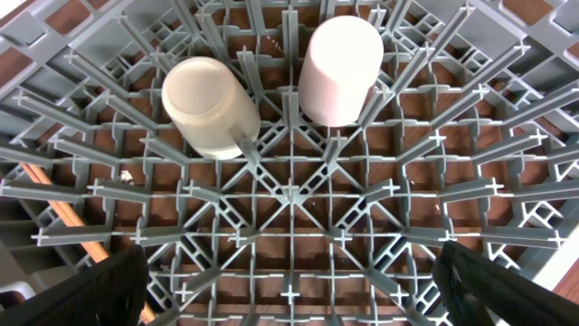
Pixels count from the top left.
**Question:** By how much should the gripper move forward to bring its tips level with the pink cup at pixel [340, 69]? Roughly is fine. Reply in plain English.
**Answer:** The fingertips would draw even with the pink cup at pixel [340, 69] after a forward move of 16 cm.

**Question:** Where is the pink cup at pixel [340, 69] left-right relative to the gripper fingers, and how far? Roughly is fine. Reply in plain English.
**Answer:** The side-to-side move that centers the gripper on the pink cup at pixel [340, 69] is 4 cm right.

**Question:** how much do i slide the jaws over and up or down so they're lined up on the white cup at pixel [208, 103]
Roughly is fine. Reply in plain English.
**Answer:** Before approaching the white cup at pixel [208, 103], the arm must first move 6 cm left and 2 cm up.

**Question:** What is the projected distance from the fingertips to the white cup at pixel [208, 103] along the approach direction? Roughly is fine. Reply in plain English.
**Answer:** The approach depth from the fingertips to the white cup at pixel [208, 103] is about 14 cm.

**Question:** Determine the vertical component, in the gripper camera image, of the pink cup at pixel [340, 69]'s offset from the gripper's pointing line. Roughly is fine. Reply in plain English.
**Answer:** On the wrist cam picture, the pink cup at pixel [340, 69] is away from where the fingers aim, vertically, by 4 cm up.

